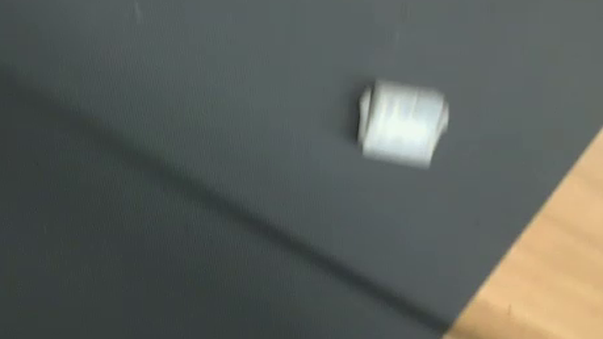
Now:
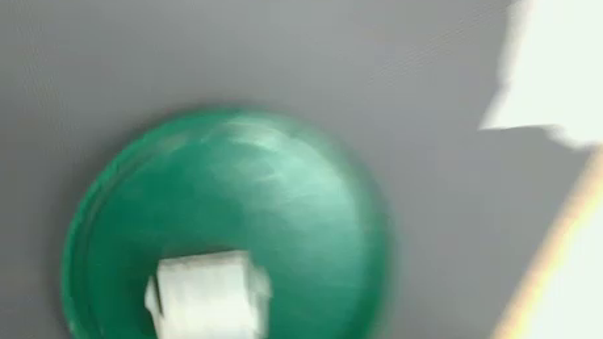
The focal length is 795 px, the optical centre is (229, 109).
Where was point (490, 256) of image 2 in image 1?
out of view
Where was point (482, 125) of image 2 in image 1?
out of view
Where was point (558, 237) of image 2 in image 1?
out of view
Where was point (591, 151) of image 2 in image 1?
out of view
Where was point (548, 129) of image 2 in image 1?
out of view
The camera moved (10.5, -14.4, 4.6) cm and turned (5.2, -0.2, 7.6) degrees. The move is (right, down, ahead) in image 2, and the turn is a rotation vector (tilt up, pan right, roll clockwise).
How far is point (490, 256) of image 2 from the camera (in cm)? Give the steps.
In image 1: out of view, so can't triangulate
Depth ≈ 24.2 cm
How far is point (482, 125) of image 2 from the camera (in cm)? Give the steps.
In image 1: out of view, so can't triangulate
Depth ≈ 23.5 cm
